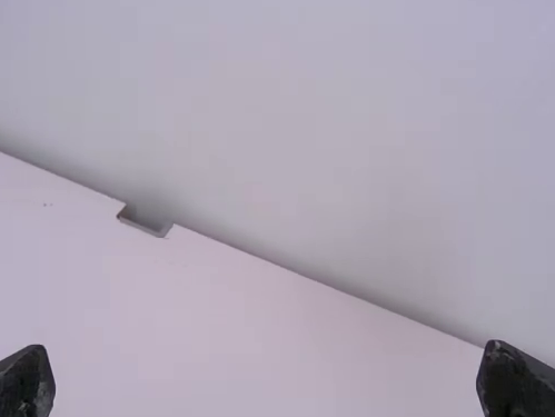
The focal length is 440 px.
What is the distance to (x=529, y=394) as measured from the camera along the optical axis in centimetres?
7.8

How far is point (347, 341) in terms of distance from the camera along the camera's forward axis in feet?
1.579

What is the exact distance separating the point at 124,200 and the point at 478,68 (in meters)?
0.440

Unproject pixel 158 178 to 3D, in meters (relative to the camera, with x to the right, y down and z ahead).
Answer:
(-0.148, -0.037, 0.537)

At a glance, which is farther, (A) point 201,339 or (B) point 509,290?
(B) point 509,290

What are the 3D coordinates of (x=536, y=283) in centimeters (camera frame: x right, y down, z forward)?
(27.9, 8.0, 47.6)

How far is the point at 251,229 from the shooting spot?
21.41 inches

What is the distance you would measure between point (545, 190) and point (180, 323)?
0.376 m

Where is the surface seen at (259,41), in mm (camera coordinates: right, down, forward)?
(-17, -156, 406)

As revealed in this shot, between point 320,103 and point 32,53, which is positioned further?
point 32,53

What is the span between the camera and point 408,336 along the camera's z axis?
510 mm

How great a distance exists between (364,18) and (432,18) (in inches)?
2.15

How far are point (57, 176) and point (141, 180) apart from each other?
109 mm

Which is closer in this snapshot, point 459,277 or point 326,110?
point 326,110

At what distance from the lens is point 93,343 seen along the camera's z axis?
40.1cm

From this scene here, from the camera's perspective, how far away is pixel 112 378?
38.2cm

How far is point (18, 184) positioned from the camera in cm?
51.8

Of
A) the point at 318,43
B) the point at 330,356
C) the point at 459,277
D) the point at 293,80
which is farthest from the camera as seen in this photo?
the point at 459,277

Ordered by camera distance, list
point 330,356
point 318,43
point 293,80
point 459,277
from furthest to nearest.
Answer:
point 459,277
point 330,356
point 293,80
point 318,43

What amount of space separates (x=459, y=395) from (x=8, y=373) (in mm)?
492

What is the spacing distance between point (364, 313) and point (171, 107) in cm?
32.3

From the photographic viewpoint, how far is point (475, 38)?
14.09 inches

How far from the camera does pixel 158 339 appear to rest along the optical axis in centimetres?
42.2
